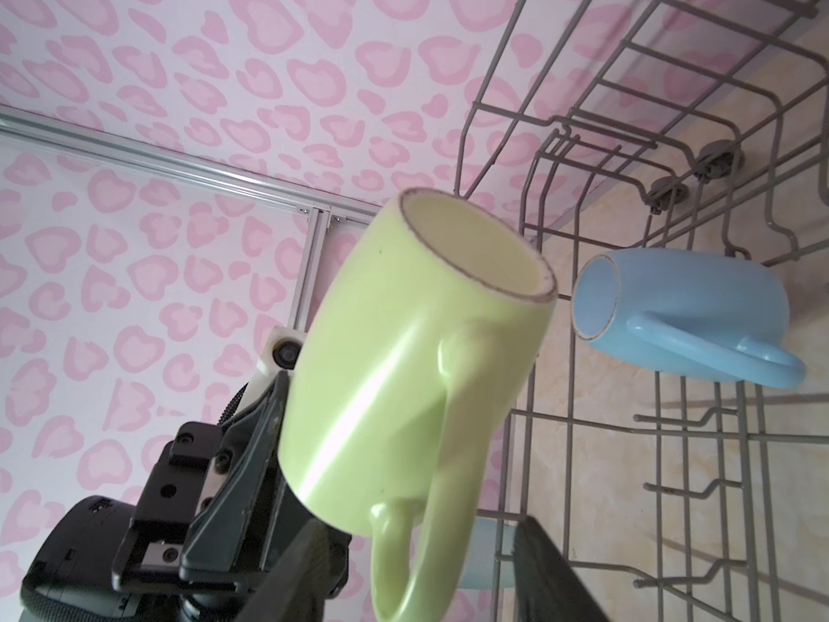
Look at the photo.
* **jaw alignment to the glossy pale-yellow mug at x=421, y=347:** right: 3 millimetres / up: 37 millimetres
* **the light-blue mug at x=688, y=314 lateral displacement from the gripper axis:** right: 167 millimetres
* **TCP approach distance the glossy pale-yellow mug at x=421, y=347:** 27 millimetres
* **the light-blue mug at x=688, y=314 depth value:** 229 millimetres
